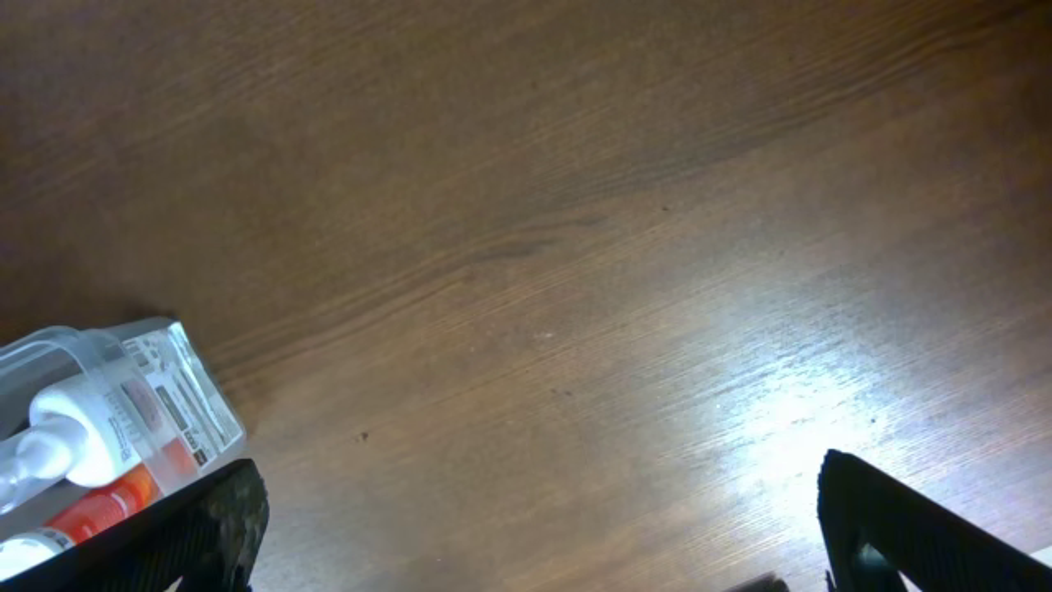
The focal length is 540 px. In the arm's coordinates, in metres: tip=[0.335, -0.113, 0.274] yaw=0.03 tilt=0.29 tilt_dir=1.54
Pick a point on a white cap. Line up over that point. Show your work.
White cap: pixel (30, 548)
Where the gripper would land: (516, 286)
Error right in the picture ≈ -0.235 m
Error up in the picture ≈ -0.112 m
Picture right, in the arm's axes = (cos(yaw), sin(yaw)) = (cos(0.03), sin(0.03)) = (1.000, 0.030)
Picture up, in the arm's axes = (-sin(yaw), cos(yaw)) = (-0.030, 1.000)
Move = error right * picture right + error up * picture up = -0.235 * (1.000, 0.030) + (-0.112) * (-0.030, 1.000) = (-0.232, -0.119) m
Goal = tip + move = (0.335, -0.113) + (-0.232, -0.119) = (0.103, -0.232) m
Distance to move = sqrt((-0.232)^2 + (-0.119)^2) = 0.261 m
Lined up to begin with (within 0.02 m)? 0.261 >= 0.02, so no
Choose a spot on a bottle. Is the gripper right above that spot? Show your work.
Bottle: pixel (125, 495)
Where the gripper would land: (516, 286)
Error right in the picture ≈ -0.228 m
Error up in the picture ≈ -0.114 m
Picture right, in the arm's axes = (cos(yaw), sin(yaw)) = (cos(0.03), sin(0.03)) = (1.000, 0.030)
Picture up, in the arm's axes = (-sin(yaw), cos(yaw)) = (-0.030, 1.000)
Move = error right * picture right + error up * picture up = -0.228 * (1.000, 0.030) + (-0.114) * (-0.030, 1.000) = (-0.225, -0.121) m
Goal = tip + move = (0.335, -0.113) + (-0.225, -0.121) = (0.110, -0.234) m
Distance to move = sqrt((-0.225)^2 + (-0.121)^2) = 0.255 m
Lined up (within 0.02 m)? 0.255 >= 0.02, so no
